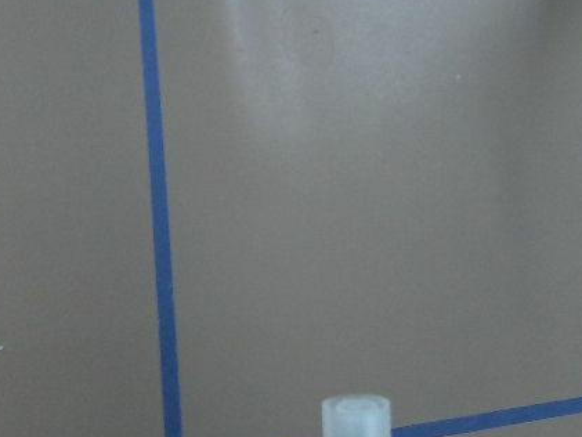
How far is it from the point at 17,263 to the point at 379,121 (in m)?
0.26

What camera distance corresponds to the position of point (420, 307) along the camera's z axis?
0.43 meters

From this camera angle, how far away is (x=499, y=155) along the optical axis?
47.5cm

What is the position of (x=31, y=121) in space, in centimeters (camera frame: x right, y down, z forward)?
(-16.5, -6.2, 41.2)

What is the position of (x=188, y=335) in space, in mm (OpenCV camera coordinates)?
(-62, 71, 396)

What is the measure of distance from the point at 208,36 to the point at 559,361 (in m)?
0.33

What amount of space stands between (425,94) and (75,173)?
25.4 centimetres

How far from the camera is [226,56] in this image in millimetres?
452

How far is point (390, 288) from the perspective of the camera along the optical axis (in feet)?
1.41

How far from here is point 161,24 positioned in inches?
17.64

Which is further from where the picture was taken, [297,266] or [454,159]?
[454,159]

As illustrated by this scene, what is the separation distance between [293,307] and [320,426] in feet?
0.24

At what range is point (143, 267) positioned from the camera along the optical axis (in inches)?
15.80

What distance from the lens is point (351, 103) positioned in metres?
0.46

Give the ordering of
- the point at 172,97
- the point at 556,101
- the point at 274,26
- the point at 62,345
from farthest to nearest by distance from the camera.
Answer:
the point at 556,101
the point at 274,26
the point at 172,97
the point at 62,345

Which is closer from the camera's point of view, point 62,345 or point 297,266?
point 62,345

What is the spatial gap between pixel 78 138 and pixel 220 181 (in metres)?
0.09

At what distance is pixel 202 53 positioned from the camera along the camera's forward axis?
0.45m

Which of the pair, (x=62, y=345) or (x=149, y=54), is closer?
(x=62, y=345)

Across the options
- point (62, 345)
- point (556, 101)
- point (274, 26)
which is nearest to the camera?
point (62, 345)

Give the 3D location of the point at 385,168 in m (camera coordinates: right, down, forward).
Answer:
(0.067, -0.036, 0.453)

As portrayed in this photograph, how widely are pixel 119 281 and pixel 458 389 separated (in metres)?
0.23

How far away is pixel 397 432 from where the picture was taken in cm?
40.5
